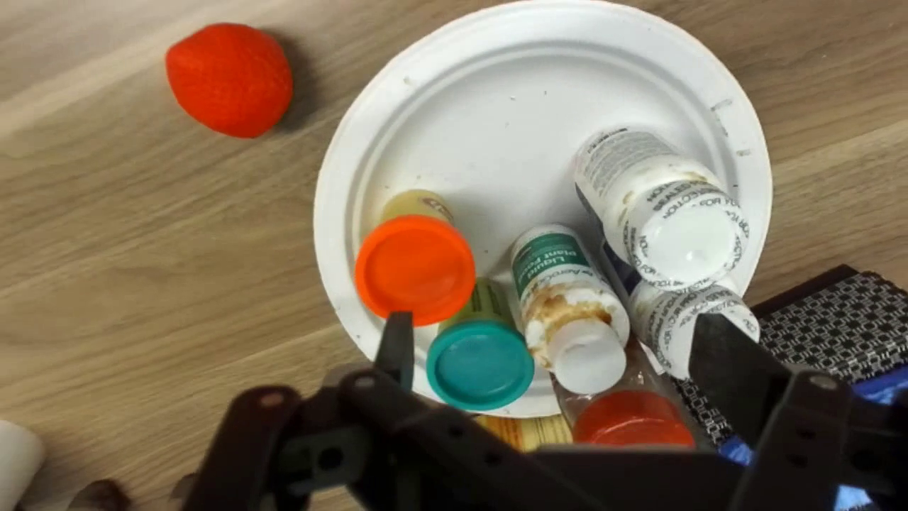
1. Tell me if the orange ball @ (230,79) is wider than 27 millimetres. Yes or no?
yes
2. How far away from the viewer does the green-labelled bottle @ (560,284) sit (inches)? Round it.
Measured from the camera, the green-labelled bottle @ (560,284) is 8 inches away.
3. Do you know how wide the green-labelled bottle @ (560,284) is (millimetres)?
Edge to edge, the green-labelled bottle @ (560,284) spans 40 millimetres.
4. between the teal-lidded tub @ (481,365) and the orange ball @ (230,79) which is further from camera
Of the teal-lidded tub @ (481,365) and the orange ball @ (230,79), the one sitting further away is the teal-lidded tub.
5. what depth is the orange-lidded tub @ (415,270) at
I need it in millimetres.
The orange-lidded tub @ (415,270) appears at a camera distance of 217 millimetres.
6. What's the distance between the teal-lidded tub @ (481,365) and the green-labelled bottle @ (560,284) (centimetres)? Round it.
The vector from the teal-lidded tub @ (481,365) to the green-labelled bottle @ (560,284) has a length of 5 centimetres.
